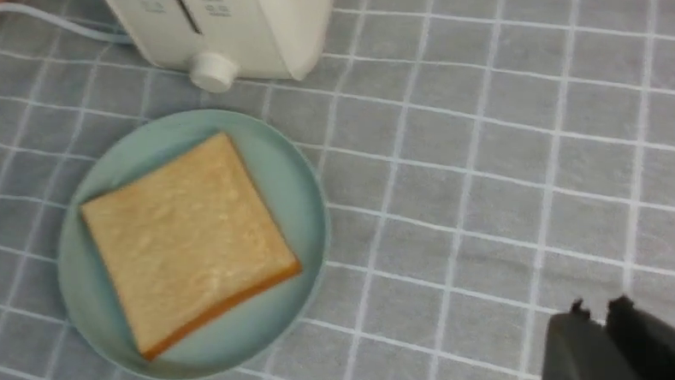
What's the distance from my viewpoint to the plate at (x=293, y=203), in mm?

~530 mm

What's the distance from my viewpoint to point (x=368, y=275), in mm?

~505 mm

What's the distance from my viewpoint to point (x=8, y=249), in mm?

~562 mm

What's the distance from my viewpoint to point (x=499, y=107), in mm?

~536 mm

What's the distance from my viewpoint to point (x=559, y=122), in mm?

~524 mm

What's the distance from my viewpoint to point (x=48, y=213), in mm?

~567 mm

